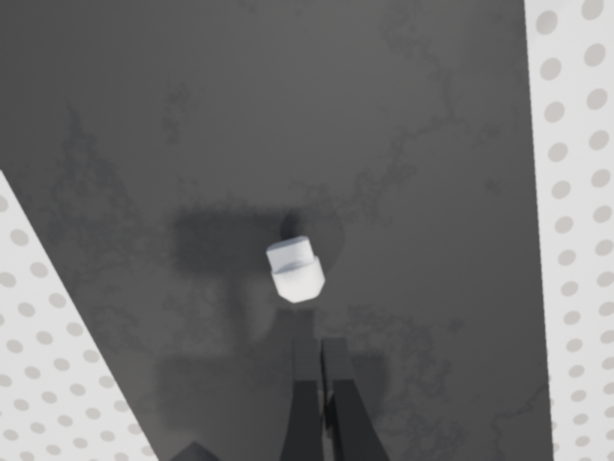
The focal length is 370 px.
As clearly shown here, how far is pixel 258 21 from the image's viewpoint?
0.538 ft

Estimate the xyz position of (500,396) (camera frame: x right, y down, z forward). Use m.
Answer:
(0.121, 0.104, 0.234)

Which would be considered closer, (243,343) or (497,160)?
(497,160)

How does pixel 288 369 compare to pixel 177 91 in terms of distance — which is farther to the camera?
pixel 288 369

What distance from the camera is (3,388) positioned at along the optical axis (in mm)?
230

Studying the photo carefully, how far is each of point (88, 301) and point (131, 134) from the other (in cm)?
9.9

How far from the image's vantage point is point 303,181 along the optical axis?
188 millimetres

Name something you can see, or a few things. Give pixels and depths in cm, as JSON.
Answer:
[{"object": "plug", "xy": [295, 269], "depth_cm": 18.9}]

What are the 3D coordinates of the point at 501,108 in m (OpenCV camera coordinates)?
(0.092, -0.058, 0.177)

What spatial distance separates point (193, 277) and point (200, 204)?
0.139 ft

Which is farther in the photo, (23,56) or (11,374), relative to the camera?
(11,374)

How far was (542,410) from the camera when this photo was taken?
0.238 metres

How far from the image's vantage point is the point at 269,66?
17.0cm

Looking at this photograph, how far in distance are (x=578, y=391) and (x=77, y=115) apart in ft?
1.063

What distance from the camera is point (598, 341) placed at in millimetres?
221

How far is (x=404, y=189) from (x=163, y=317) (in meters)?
0.151

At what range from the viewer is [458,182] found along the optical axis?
18.9 cm

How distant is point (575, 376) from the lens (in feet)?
0.752
